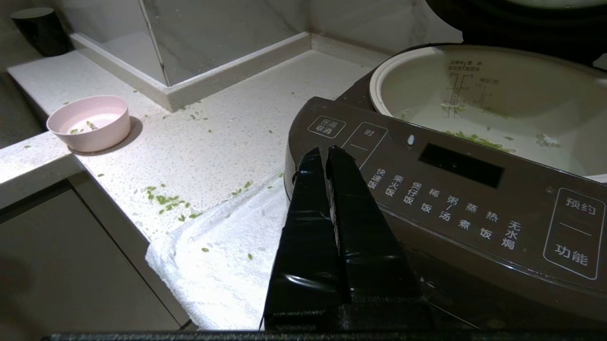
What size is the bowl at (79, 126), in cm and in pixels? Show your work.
Actual size ≈ 12.2 cm
Opposite edges: (53, 132), (128, 117)
Size in pixels = √((128 - 53)² + (132 - 117)²) = 76 px
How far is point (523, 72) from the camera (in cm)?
34.6
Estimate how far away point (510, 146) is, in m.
0.363
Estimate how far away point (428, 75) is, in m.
0.372
